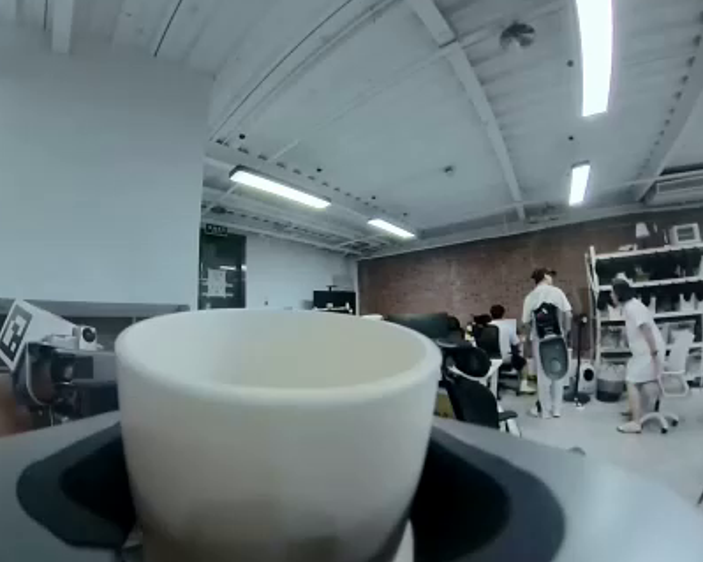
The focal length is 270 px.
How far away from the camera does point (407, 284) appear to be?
6.021m

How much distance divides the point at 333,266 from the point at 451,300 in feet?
8.360

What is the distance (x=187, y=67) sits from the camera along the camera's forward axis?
1280mm

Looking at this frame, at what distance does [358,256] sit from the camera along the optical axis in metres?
6.292

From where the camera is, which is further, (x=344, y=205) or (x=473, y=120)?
(x=344, y=205)

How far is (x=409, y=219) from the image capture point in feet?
16.479

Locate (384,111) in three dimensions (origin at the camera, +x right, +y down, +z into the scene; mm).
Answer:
(355, -1467, 2182)

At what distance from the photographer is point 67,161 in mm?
763

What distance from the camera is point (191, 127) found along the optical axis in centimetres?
129.9

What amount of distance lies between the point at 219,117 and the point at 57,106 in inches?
53.30

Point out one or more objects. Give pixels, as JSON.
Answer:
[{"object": "cup", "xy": [275, 460]}]

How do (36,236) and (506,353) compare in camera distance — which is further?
(506,353)

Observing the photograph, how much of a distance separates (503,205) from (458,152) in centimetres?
185.4

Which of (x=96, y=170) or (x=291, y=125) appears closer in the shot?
(x=96, y=170)

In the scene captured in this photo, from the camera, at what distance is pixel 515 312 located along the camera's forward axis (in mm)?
4722

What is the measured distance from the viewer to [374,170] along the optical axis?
3181 mm

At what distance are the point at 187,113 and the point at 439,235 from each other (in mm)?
4978

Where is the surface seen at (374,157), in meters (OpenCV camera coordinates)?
(0.299, -1.371, 2.913)
